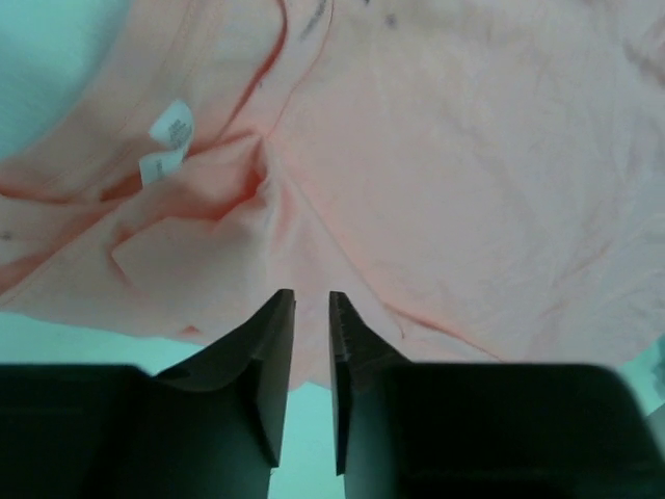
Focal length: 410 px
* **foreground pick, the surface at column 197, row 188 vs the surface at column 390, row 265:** the surface at column 197, row 188
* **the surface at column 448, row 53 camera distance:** 8.3 inches
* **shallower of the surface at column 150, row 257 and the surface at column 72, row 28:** the surface at column 72, row 28
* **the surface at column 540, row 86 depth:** 9.5 inches
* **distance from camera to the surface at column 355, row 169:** 9.2 inches
